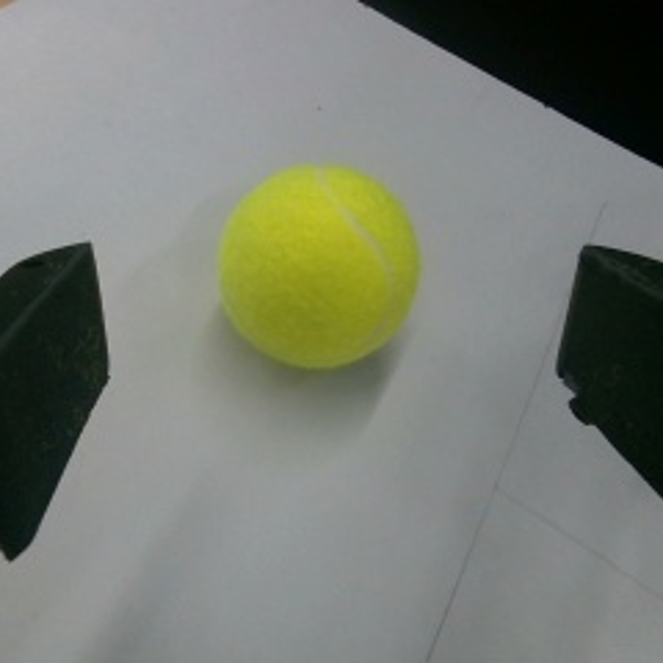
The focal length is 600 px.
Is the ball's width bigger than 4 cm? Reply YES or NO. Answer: YES.
